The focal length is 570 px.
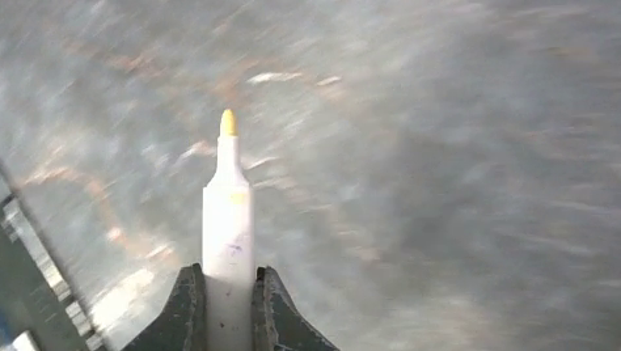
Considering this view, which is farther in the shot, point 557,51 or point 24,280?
point 24,280

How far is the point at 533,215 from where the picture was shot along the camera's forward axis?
0.619 ft

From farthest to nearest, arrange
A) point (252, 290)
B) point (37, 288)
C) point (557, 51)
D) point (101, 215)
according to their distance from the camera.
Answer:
point (37, 288) > point (101, 215) > point (557, 51) > point (252, 290)

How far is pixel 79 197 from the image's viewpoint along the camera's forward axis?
26.8 centimetres

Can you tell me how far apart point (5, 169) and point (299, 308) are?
180mm

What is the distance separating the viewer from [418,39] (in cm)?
19.7

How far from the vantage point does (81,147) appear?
0.264 meters

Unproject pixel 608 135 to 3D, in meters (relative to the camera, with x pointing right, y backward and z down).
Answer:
(0.087, -0.179, -0.011)

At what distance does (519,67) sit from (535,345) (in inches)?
3.53

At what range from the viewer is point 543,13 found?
7.19 inches

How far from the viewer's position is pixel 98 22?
0.824ft

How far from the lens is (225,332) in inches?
3.76

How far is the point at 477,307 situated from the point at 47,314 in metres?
0.218

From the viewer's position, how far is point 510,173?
0.623 feet

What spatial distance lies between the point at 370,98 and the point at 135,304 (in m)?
0.147

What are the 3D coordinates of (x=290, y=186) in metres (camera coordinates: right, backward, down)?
(-0.009, -0.222, 0.005)

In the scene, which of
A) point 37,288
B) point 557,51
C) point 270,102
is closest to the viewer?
point 557,51

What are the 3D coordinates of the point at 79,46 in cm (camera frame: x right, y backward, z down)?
(-10.8, -25.7, -6.0)

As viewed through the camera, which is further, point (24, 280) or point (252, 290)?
point (24, 280)

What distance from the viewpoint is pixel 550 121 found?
18.4cm

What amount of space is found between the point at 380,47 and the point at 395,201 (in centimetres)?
5.3

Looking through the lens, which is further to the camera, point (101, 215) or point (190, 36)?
point (101, 215)

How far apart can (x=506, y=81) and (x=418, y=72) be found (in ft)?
0.091
